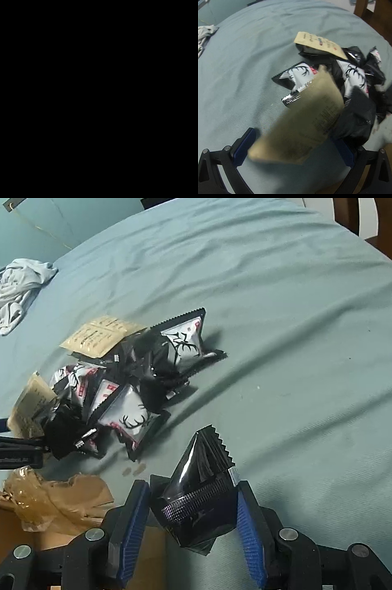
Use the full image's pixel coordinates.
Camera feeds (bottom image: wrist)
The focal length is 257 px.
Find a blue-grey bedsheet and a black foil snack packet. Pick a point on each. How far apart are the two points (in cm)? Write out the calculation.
Blue-grey bedsheet: pixel (334, 350), depth ~ 20.7 cm
Black foil snack packet: pixel (197, 497), depth ~ 11.9 cm
Difference in the image plane ~ 17.0 cm
Depth difference = 20.7 - 11.9 = 8.8 cm
Straight-line distance = sqrt(difference in the image plane**2 + depth difference**2) = sqrt(17.0**2 + 8.8**2) = 19.1 cm
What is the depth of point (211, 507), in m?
0.118
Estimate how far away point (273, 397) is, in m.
0.209
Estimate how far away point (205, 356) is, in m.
0.245
